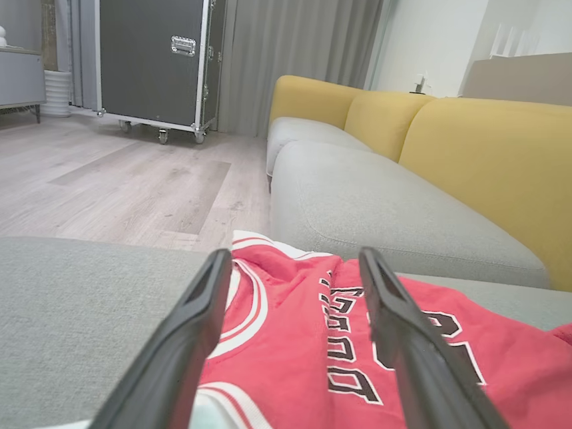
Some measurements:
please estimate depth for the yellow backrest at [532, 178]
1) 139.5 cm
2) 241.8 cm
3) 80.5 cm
3
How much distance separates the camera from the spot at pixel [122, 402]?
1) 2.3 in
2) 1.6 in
1
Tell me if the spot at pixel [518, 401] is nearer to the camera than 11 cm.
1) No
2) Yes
1
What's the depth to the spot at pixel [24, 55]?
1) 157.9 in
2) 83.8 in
2
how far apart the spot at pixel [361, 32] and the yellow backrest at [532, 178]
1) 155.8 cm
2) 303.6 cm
2
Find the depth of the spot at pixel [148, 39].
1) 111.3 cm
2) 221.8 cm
2
